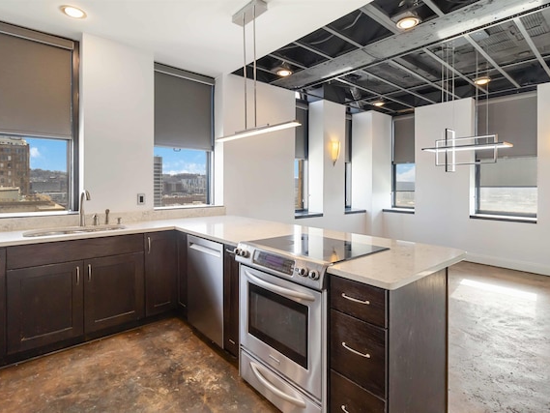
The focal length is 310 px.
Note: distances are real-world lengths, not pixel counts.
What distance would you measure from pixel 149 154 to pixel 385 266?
2957 millimetres

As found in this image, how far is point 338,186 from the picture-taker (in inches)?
230

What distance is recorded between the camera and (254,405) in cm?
196

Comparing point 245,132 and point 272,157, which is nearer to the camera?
point 245,132

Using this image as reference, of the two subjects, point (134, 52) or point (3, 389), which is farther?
point (134, 52)

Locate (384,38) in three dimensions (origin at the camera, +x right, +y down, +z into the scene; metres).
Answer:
(1.13, -1.74, 3.20)

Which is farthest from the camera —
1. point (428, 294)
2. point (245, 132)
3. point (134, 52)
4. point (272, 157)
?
point (272, 157)

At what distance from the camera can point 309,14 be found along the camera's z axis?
2.72 meters

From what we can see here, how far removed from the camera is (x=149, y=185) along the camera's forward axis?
359cm

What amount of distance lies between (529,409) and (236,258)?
206cm

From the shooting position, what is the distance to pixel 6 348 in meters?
2.34

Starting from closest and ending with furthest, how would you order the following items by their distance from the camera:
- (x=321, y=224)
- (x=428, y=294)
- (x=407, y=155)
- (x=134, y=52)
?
(x=428, y=294), (x=134, y=52), (x=321, y=224), (x=407, y=155)

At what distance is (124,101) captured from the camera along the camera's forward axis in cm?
337

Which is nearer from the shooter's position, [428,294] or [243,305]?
[428,294]

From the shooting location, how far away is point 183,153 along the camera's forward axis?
408cm

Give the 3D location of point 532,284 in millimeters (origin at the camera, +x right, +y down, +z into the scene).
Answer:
(3549, 1081, 4224)

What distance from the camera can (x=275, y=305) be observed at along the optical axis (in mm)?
1932

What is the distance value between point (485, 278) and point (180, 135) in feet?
15.7

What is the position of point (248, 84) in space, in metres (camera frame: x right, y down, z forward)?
(-0.36, -1.71, 4.38)

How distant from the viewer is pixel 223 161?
13.5ft

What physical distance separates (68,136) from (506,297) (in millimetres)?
5308

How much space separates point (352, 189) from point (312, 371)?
5.45m

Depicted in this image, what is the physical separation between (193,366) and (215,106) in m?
3.16
